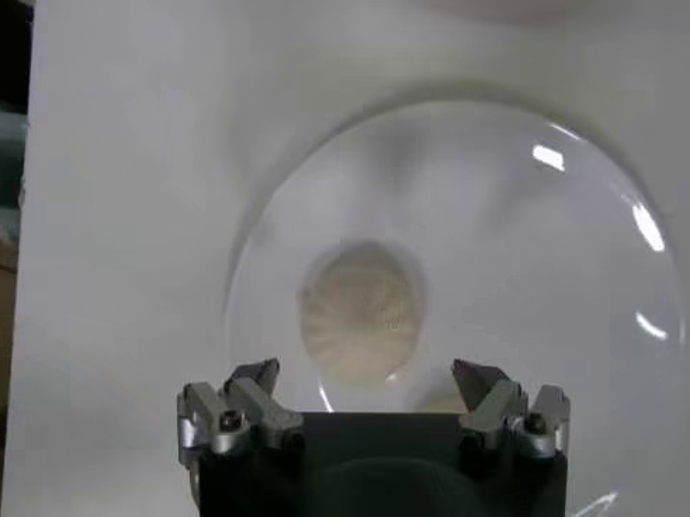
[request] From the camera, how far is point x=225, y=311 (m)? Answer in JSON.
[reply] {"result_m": 0.322}
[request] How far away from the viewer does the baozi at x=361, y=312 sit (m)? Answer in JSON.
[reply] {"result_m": 0.322}
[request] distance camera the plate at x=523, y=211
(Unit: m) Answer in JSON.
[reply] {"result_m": 0.324}
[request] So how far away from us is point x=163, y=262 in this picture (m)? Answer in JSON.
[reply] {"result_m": 0.320}
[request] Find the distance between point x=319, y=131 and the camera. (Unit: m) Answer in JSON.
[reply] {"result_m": 0.322}
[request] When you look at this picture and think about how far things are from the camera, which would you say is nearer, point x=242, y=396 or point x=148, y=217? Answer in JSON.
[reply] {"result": "point x=242, y=396"}
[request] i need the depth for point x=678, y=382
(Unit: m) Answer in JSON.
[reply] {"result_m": 0.334}
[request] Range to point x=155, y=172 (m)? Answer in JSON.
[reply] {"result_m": 0.318}
